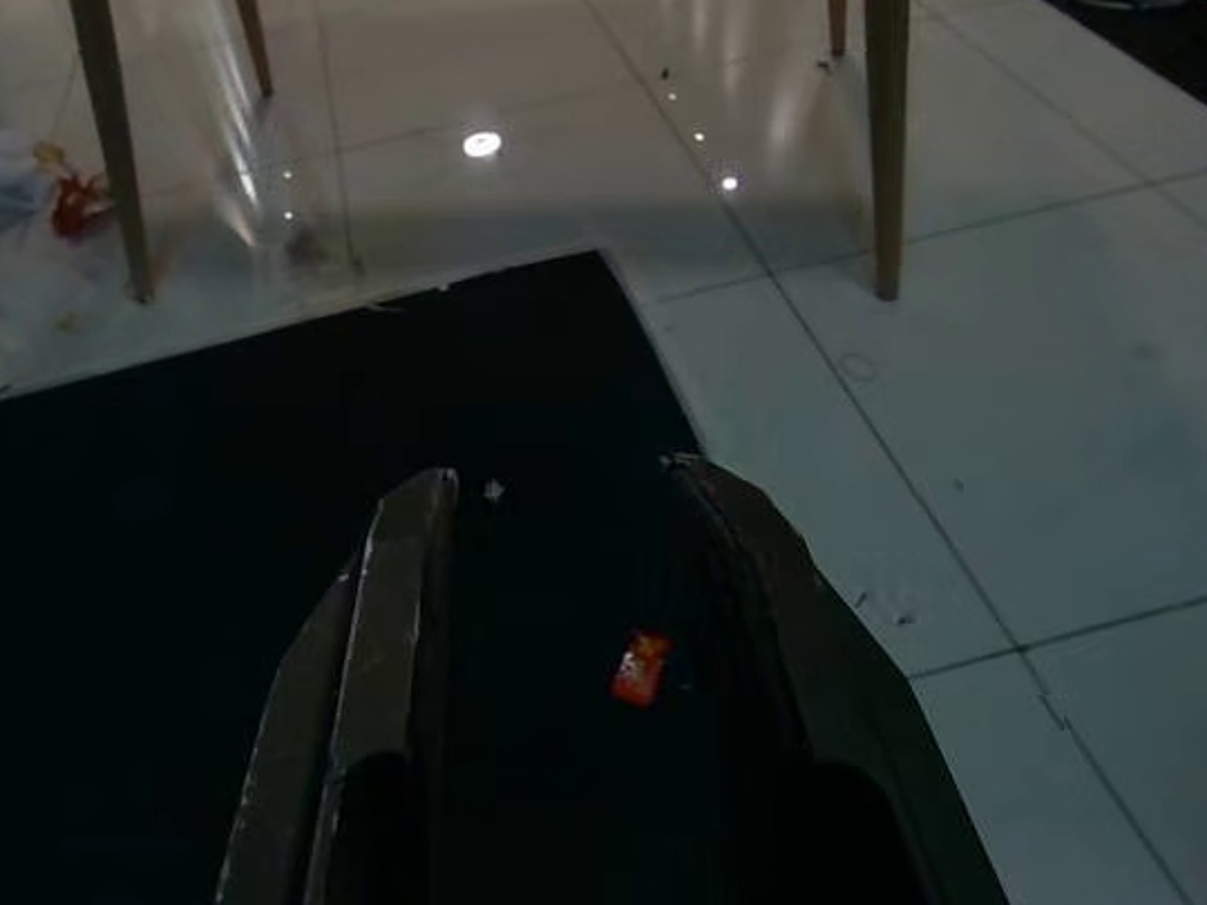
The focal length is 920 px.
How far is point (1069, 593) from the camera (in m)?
0.85
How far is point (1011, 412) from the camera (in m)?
0.99
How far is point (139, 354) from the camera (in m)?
1.24
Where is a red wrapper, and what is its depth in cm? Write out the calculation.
Position in the image: (640, 669)
Endpoints: (630, 704), (654, 632)
Apparent size = sqrt((654 - 630)^2 + (704 - 632)^2) = 76 px
True size ≈ 6.9 cm
Distance = focal length * true size / apparent size = 920 * 6.9 / 76 = 83.5 cm
